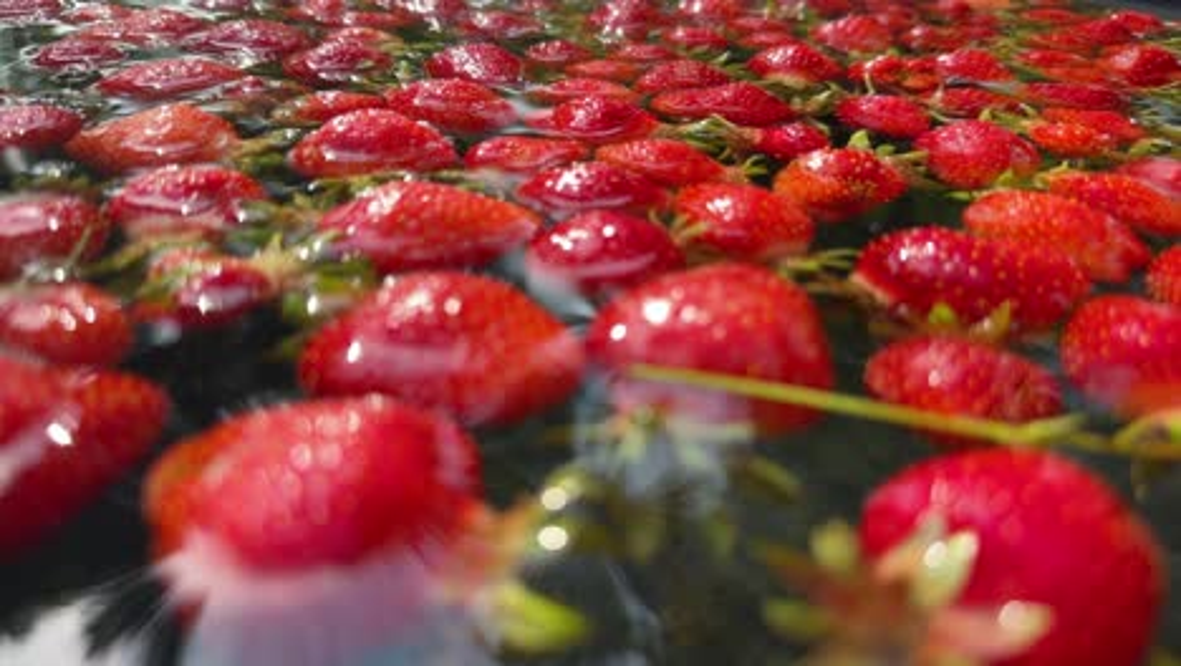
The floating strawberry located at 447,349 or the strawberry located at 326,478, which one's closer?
the strawberry

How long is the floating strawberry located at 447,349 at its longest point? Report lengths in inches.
1.3 inches

